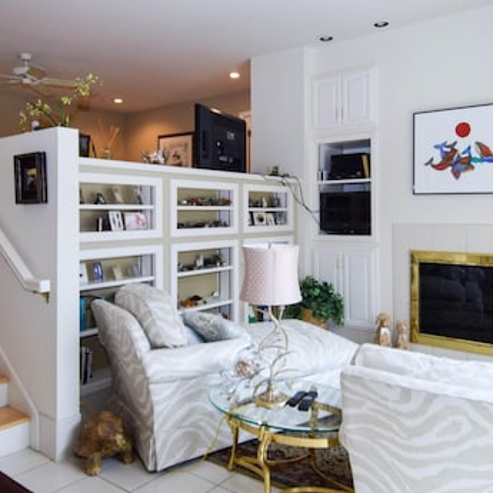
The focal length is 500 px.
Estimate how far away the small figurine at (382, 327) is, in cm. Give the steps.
Opposite edges: (383, 312), (383, 346)
Actual size ≈ 30.7 cm
Size in pixels = 346 - 312 = 34 px
Depth = focal length * actual size / size in pixels = 500 * 30.7 / 34 = 451.5 cm
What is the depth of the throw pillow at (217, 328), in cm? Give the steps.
Opposite edges: (184, 323), (245, 333)
Actual size ≈ 39.4 cm
Size in pixels = sqrt((245 - 184)^2 + (333 - 323)^2) = 62 px
Depth = focal length * actual size / size in pixels = 500 * 39.4 / 62 = 317.7 cm
